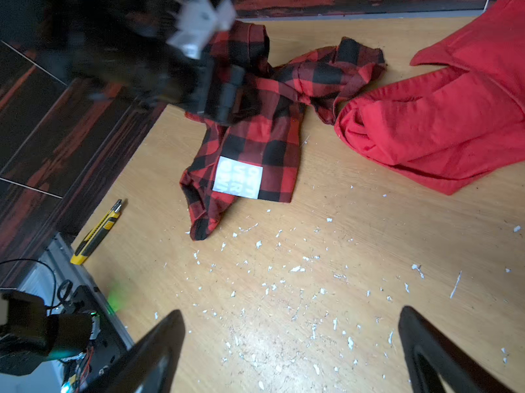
Operator: Gripper-to-cloth located at (x=448, y=124) alignment offset, please. (in meters)
Robot: Correction is 0.184 m to the right and 0.040 m up.
Operator: right of the claw: the white label?
Robot: nope
Operator: What is the remaining forward travel for the fingers to reach the cloth located at (x=448, y=124)? (in meters)
Robot: It's 0.188 m.
Operator: Tell me whether the jaws would still fall short of the white label once pushed 0.5 m along their axis.
Robot: nope
